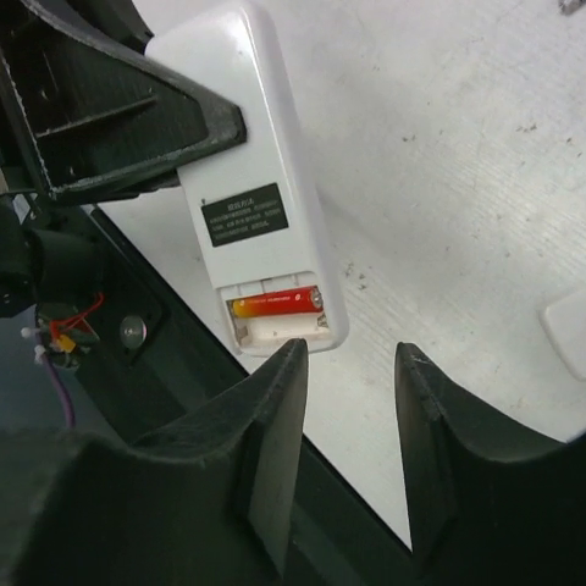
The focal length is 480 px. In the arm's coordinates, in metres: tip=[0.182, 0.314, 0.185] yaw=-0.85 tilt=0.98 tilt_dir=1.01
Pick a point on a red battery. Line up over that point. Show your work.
Red battery: pixel (303, 299)
Spot straight below the gripper: (462, 334)
Offset right in the image ≈ -0.030 m
Offset up in the image ≈ 0.017 m
Image right, in the arm's axes = (cos(yaw), sin(yaw)) = (cos(-0.85), sin(-0.85)) = (0.660, -0.751)
Image up, in the arm's axes = (-sin(yaw), cos(yaw)) = (0.751, 0.660)
Move = offset right × image right + offset up × image up = -0.030 × (0.660, -0.751) + 0.017 × (0.751, 0.660) = (-0.007, 0.034) m
Goal = tip + move = (0.182, 0.314) + (-0.007, 0.034) = (0.175, 0.348) m
Distance to move = √((-0.007)² + 0.034²) = 0.035 m
Lined up before the move (within 0.02 m)? 0.035 ≥ 0.02, so no
